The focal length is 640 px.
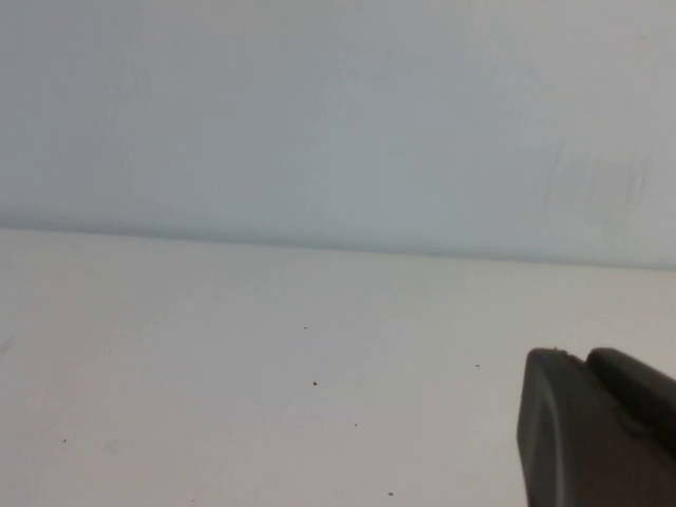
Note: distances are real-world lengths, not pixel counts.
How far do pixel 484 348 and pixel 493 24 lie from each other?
32.1 centimetres

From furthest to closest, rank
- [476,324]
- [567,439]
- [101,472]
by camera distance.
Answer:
[476,324] → [101,472] → [567,439]

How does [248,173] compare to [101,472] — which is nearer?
[101,472]

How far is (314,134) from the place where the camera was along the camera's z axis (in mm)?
686

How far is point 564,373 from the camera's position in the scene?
98 millimetres

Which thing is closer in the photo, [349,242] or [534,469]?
[534,469]

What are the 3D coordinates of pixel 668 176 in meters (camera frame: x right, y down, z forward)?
(0.363, -0.093, 0.700)

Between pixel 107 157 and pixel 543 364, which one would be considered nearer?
pixel 543 364

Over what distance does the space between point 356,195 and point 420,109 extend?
118 millimetres

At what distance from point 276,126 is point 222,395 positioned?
0.33 m

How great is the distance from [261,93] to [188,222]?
17.5 centimetres

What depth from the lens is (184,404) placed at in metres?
0.44

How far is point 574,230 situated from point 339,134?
29.0cm

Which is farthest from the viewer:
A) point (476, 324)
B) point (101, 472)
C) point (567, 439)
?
point (476, 324)

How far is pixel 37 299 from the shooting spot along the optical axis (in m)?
0.58

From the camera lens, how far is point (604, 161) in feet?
2.27

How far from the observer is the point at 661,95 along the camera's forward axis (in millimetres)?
658

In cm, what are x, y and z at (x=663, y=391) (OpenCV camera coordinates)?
(4.7, 1.8, 9.2)

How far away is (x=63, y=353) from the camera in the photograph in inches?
19.62

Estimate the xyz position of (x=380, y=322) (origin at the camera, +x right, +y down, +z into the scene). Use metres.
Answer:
(0.042, 0.054, 0.568)

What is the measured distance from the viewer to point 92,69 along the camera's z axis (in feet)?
2.14

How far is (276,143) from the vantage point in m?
0.69

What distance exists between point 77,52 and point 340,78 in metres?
0.27
